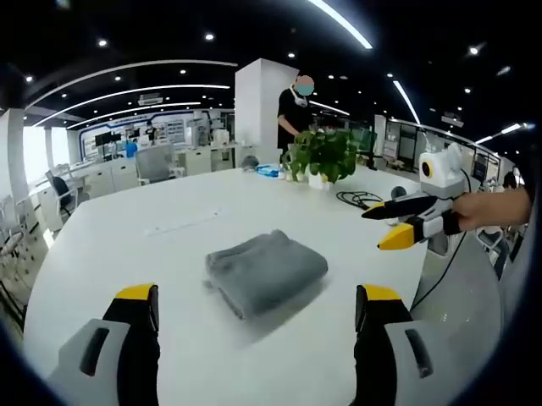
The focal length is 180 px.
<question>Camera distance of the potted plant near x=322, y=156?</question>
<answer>73.9 cm</answer>
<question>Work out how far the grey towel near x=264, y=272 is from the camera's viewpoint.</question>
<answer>29.1 cm</answer>
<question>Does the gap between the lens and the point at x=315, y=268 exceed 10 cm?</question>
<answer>yep</answer>
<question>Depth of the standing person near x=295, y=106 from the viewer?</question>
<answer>153.6 cm</answer>
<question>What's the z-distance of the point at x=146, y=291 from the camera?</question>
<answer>7.8 cm</answer>
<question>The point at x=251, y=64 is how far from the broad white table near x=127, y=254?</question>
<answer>403.6 cm</answer>
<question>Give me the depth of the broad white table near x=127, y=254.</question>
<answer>35.1 cm</answer>
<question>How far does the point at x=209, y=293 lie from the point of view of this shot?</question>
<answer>28.6 cm</answer>
